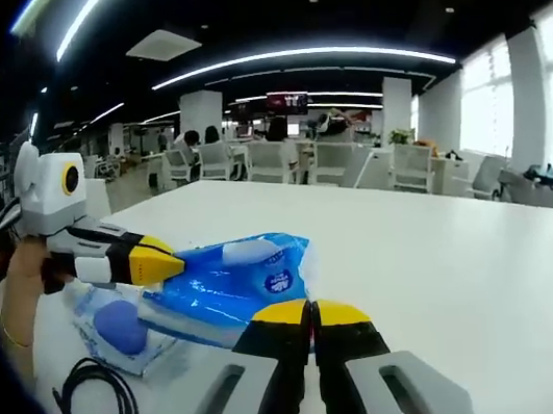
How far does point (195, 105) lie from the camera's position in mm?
5420

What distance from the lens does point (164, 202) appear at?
0.78 metres

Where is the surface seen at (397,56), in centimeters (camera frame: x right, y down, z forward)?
(250.8, -331.4, 344.6)

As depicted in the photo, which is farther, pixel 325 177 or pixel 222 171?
pixel 222 171

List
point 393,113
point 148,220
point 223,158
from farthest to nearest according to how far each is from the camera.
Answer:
point 393,113 → point 223,158 → point 148,220

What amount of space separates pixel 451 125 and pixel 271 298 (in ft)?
17.03

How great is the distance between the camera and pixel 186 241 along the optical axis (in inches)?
18.70

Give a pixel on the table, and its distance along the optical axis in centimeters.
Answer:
(475, 272), 27.4 centimeters

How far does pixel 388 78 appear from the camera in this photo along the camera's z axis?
4.57 metres

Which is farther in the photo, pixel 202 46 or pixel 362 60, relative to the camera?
pixel 362 60

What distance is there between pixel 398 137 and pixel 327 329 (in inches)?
139.56

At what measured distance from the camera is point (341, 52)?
375.8cm

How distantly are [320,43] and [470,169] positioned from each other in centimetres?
350.7

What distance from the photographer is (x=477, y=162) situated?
234.5 centimetres

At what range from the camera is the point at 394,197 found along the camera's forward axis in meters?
0.75

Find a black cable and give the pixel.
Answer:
[98, 400]

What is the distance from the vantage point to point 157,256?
0.514 ft

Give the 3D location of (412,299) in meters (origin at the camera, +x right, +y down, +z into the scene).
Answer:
(0.196, 0.138, 0.259)
